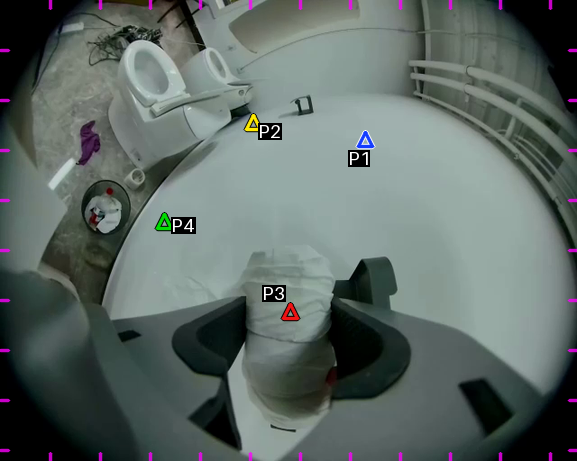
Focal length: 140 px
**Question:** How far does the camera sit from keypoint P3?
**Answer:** Around 65 millimeters

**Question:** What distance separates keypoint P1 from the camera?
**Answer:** Around 367 millimeters

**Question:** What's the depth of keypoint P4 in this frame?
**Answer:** Around 408 millimeters

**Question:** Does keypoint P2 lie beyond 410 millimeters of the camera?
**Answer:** Yes

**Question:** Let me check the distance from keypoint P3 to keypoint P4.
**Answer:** Around 587 millimeters

